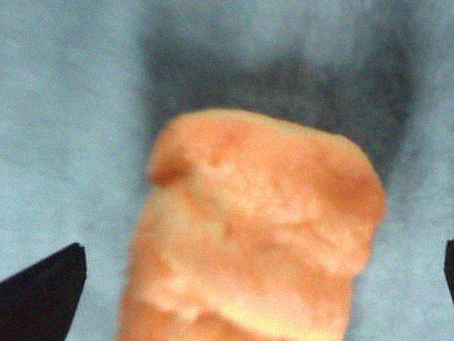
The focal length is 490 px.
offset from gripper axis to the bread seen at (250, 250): left 0.2 inches, up 0.4 inches
